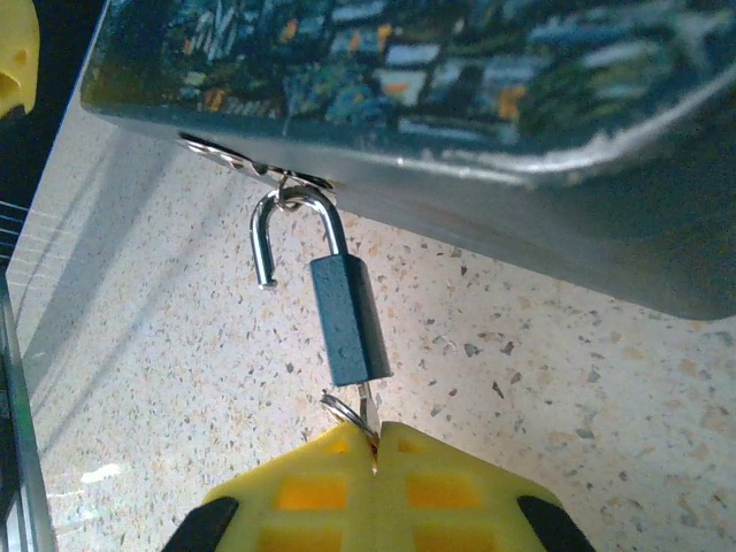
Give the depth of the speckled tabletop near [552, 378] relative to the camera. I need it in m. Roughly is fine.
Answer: 0.10
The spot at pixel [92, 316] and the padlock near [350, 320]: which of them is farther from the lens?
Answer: spot at pixel [92, 316]
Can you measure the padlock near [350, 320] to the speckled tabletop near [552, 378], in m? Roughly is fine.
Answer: 0.05
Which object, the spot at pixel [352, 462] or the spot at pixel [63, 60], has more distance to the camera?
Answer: spot at pixel [63, 60]
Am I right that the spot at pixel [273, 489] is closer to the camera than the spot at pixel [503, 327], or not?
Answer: Yep.
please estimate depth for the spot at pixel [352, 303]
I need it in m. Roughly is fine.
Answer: 0.09
